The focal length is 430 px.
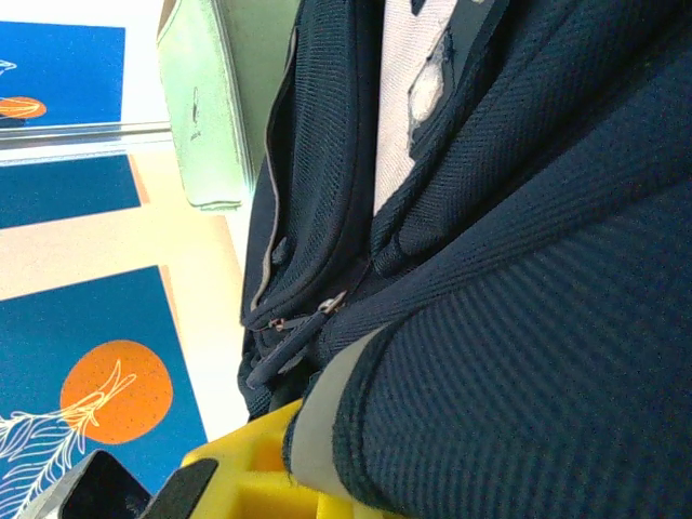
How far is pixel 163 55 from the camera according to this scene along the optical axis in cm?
51.7

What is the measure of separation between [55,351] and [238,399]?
299 millimetres

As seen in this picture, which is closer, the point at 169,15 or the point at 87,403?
the point at 169,15

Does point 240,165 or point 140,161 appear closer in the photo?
point 240,165

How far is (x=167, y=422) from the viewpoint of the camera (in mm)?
703

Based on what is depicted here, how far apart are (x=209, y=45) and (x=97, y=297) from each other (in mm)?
485

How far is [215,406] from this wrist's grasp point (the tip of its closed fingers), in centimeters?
72.3

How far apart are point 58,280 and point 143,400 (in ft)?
0.770

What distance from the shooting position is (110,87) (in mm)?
620

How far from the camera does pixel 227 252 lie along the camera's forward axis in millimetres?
799

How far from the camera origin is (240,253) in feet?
2.487

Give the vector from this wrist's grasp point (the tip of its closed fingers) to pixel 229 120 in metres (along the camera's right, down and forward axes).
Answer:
(-0.106, -0.162, 0.296)

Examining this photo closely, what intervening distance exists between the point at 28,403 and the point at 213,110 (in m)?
0.533

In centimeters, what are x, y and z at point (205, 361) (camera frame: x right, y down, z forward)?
(-24.3, 18.0, 74.8)

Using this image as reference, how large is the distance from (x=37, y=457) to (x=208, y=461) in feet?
2.447

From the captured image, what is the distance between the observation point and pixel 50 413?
63.2 cm

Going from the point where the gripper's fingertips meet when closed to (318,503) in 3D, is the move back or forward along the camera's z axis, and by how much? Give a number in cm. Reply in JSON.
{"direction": "back", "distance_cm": 3.8}

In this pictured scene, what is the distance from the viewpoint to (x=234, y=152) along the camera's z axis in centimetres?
40.0

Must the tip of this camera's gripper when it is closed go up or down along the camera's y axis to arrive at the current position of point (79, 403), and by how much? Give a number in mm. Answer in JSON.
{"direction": "down", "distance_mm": 190}

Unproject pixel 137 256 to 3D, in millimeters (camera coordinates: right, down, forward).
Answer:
(-355, -5, 728)

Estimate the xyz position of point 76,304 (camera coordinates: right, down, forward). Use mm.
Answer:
(-428, 72, 673)

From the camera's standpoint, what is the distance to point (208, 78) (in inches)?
16.15

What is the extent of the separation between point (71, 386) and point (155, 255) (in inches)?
9.45

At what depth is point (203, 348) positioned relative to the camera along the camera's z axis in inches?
29.56
